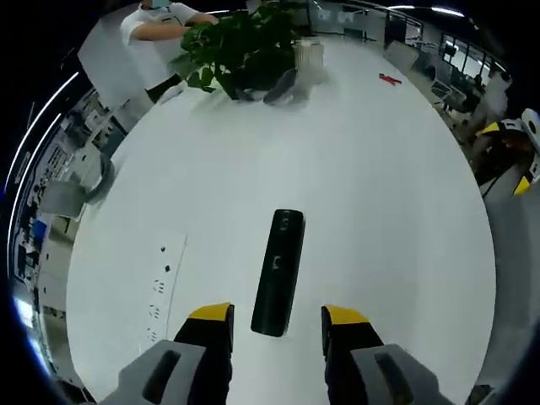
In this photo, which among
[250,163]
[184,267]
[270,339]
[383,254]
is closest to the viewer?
[270,339]

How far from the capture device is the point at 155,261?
234 millimetres

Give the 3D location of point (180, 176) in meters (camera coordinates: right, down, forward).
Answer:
(-0.191, -0.078, 0.303)

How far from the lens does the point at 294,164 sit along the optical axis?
0.893 feet

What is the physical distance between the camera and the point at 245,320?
0.609ft

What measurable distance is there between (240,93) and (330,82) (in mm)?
265

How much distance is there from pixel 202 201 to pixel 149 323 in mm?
226

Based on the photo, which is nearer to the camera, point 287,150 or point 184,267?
point 184,267

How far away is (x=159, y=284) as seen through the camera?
216mm

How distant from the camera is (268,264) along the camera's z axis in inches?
7.90

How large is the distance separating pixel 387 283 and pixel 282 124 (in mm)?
328

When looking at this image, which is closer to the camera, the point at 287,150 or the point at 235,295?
the point at 235,295

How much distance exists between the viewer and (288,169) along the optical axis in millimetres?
270

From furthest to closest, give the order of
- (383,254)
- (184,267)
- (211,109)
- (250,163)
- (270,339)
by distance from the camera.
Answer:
(211,109) > (250,163) > (184,267) > (383,254) > (270,339)

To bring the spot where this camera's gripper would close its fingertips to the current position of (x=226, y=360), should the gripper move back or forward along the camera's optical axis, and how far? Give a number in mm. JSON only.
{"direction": "back", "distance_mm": 69}

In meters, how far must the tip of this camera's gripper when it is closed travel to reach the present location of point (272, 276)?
0.072

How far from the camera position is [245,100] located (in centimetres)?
38.7

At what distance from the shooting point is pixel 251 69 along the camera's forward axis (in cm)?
30.8

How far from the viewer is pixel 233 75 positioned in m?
0.314

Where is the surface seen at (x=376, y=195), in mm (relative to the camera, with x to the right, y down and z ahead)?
(141, -31, 230)

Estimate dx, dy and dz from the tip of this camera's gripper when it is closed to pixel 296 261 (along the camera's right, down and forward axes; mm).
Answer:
(23, 1, 80)

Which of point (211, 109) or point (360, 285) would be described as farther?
point (211, 109)

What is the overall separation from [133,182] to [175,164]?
14.7 centimetres

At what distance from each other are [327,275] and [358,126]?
0.288 meters

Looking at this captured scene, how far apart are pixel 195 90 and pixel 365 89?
625 mm

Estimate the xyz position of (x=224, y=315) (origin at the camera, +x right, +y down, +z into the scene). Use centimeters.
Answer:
(-3.0, 5.3, 8.4)

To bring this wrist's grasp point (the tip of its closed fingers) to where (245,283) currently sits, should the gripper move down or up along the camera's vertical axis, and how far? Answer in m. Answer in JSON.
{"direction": "down", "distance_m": 0.032}
